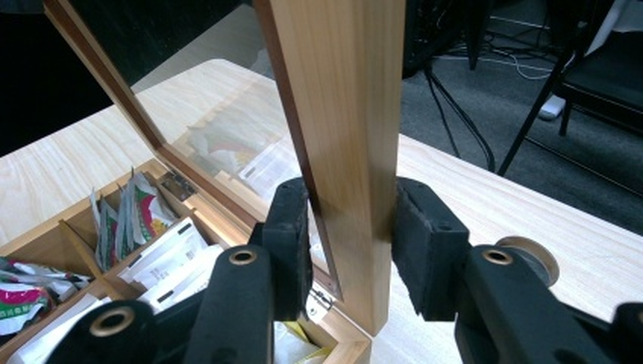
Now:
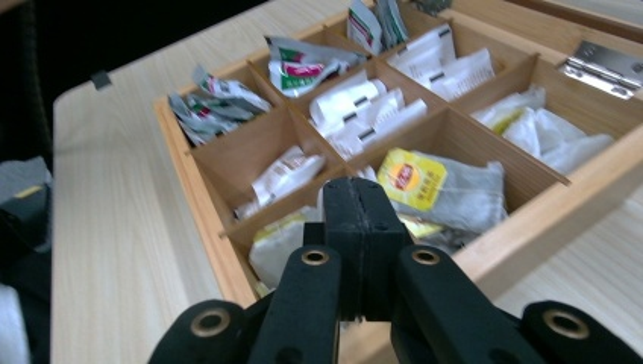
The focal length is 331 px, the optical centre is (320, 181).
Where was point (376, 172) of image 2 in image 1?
out of view
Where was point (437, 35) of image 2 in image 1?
[176, 233]
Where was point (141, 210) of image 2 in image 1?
out of view
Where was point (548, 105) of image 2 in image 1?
hidden
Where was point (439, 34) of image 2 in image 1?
[178, 231]
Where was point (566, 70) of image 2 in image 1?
hidden
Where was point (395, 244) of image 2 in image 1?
on the gripper
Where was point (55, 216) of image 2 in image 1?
out of view
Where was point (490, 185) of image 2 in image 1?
out of view
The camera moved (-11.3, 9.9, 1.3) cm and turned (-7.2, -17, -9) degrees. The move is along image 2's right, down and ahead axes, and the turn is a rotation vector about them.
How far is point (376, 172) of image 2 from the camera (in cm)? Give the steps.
In image 1: out of view, so can't triangulate
Depth by eye: about 18.2 cm
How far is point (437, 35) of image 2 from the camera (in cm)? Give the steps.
In image 1: (176, 233)
Lens distortion: small
Corrected for the turn = (176, 233) rotated by (7.2, 17, 9) degrees = (280, 175)
Parallax in x = 280 - 437 = -157 px
Pixels from centre = 280 - 320 = -40 px
Depth = (focal length * move right - pixels from centre * move ahead) / parallax = (331 * (-11.3) - (-40) * 1.3) / (-157) = (-3740.3 - (-52)) / (-157) = -3688.3 / (-157) = 23.5 cm
